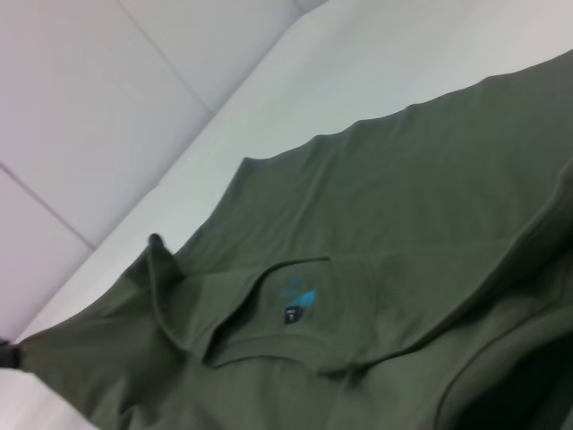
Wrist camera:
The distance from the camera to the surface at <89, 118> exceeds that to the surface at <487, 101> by 518 millimeters.
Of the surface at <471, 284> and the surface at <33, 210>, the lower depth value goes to the surface at <471, 284>.
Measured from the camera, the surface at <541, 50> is 494 millimeters away.
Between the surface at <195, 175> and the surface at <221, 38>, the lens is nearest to the surface at <195, 175>.
